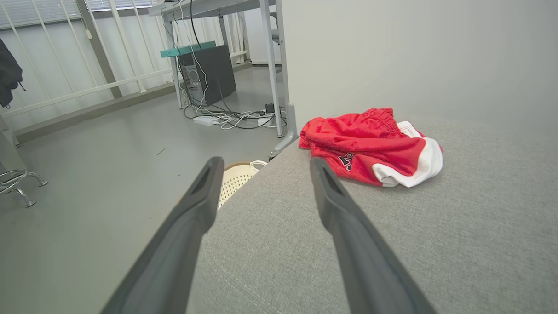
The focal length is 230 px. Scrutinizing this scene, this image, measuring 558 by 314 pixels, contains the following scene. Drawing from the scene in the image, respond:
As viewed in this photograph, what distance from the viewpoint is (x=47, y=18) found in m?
1.780

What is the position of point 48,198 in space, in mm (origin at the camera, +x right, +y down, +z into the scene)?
(-1334, 246, 1222)

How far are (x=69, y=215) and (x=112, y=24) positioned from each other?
2.075 meters

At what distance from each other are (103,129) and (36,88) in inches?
27.89

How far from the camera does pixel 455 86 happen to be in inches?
25.55

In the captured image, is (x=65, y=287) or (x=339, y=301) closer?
(x=339, y=301)

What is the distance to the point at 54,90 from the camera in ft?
6.672

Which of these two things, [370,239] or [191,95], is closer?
[370,239]

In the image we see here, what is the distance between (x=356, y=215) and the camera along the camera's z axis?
7.4cm

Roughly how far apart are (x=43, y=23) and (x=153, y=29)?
950 millimetres

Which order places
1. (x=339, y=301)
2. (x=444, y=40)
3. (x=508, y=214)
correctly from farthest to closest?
(x=444, y=40)
(x=508, y=214)
(x=339, y=301)

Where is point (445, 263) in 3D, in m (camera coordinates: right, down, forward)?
(0.152, 0.097, 0.207)

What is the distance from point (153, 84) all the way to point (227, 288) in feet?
9.737

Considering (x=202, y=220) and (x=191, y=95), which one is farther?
(x=191, y=95)

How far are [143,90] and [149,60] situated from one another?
35.1 centimetres

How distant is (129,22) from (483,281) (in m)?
3.089

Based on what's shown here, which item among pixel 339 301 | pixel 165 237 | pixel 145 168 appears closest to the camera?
pixel 165 237

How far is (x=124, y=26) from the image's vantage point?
221.1 cm

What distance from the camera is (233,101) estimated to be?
2.025m

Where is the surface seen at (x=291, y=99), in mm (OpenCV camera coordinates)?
(57, -266, 1032)

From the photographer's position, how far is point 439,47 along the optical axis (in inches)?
24.61

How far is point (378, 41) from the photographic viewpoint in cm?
71.0

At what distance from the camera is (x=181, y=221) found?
0.070m
